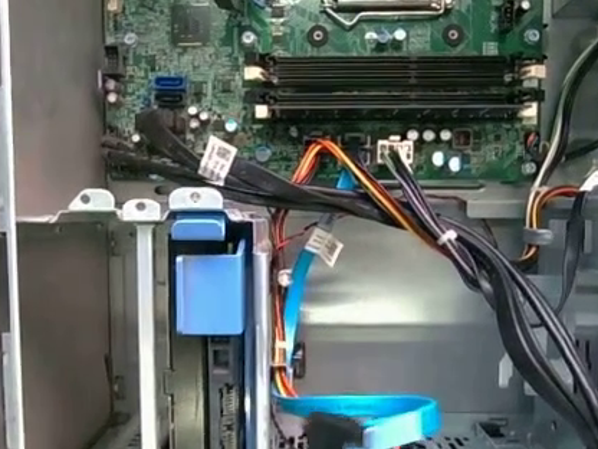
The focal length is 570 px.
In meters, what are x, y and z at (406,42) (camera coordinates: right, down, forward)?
(0.059, -0.101, 0.322)

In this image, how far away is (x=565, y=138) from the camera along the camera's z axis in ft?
1.046

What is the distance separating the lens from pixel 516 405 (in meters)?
0.343

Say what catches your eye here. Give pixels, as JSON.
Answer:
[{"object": "blue ribbon cable", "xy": [365, 419]}]

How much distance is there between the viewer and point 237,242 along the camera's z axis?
19.9cm

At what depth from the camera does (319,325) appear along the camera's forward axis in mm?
342

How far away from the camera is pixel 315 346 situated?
0.342 meters

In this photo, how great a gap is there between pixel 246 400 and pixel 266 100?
170 mm

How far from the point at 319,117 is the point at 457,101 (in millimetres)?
76

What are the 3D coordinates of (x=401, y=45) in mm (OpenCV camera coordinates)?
(57, -99, 322)

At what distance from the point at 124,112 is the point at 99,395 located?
158 millimetres

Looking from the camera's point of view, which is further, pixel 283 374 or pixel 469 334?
pixel 469 334

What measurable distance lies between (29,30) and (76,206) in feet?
0.303

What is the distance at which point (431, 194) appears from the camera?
1.092 feet

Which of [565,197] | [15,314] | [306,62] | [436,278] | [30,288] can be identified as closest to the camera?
[15,314]

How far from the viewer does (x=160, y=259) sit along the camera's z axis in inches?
7.58

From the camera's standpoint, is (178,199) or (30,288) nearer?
(178,199)

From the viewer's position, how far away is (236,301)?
0.186 meters
